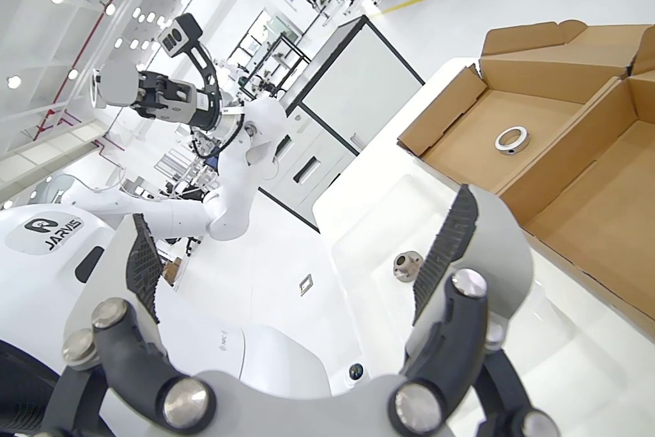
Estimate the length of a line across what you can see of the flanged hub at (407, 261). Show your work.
True size ≈ 5.3 cm
Edge pixels: (400, 281), (412, 251)
Size in pixels = √((412 - 400)² + (281 - 251)²) = 32 px
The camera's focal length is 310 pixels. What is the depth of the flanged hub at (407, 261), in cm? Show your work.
Distance = focal length × true size / size in pixels = 310 × 5.3 / 32 = 51.3 cm
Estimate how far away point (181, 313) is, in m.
0.460
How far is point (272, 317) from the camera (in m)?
2.222
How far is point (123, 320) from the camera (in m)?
0.076
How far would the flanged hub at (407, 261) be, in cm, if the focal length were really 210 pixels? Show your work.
Distance = focal length × true size / size in pixels = 210 × 5.3 / 32 = 34.8 cm
